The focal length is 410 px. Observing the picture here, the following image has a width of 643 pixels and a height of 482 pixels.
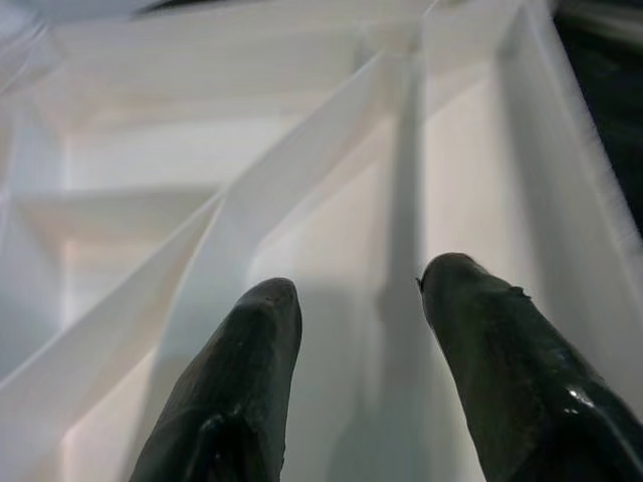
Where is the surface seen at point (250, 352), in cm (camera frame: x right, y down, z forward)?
(-1.2, 1.8, 6.6)

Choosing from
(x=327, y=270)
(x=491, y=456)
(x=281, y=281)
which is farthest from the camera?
(x=327, y=270)

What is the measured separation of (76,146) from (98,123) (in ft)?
0.05

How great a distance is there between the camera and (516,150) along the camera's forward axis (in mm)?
144

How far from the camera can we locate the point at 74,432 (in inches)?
4.62

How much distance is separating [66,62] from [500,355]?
21.8 cm

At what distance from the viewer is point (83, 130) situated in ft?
0.67

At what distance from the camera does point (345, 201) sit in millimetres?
151

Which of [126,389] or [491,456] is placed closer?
[491,456]

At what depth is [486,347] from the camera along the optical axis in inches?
2.69

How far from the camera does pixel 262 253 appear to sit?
5.64 inches

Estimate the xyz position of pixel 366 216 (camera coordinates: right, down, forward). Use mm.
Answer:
(15, -9, 146)

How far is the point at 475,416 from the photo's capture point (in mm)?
72

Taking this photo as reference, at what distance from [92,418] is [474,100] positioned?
0.571ft

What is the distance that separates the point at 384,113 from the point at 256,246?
7.5cm

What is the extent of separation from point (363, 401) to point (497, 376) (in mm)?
48

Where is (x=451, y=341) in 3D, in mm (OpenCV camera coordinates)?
(26, 20, 81)

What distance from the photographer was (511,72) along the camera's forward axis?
162mm

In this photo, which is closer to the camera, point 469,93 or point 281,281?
point 281,281

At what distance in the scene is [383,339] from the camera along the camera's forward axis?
11.5 cm

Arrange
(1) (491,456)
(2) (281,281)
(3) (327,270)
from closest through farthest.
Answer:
(1) (491,456), (2) (281,281), (3) (327,270)

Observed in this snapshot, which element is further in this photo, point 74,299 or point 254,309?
point 74,299

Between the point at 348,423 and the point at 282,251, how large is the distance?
0.205 feet
